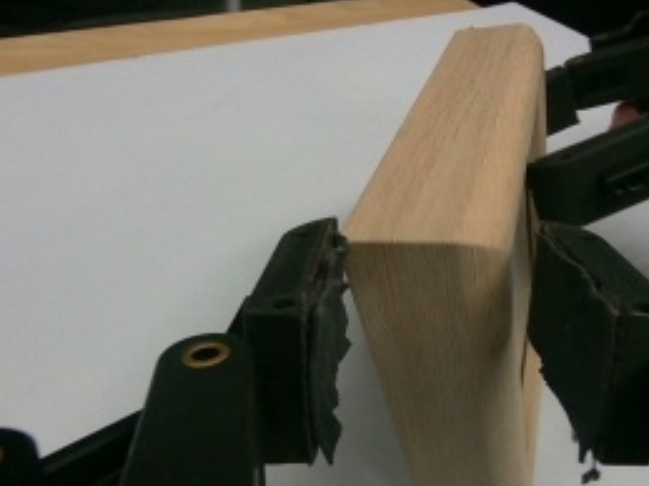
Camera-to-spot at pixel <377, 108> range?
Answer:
Around 0.365 m.
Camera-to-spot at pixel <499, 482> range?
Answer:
Around 0.126 m.
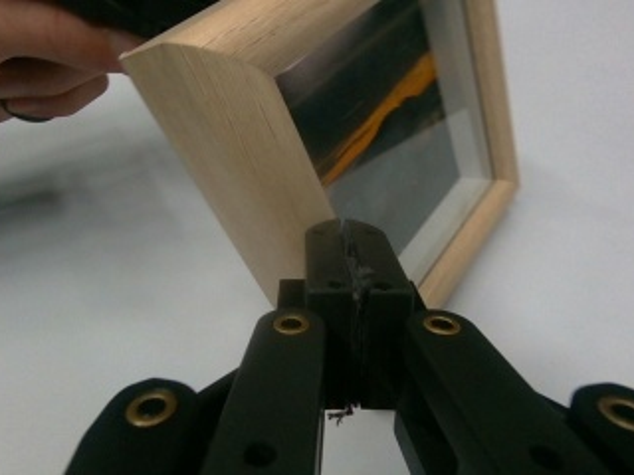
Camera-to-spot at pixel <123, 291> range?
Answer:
Around 0.184 m.
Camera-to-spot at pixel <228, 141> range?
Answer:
Around 0.092 m.
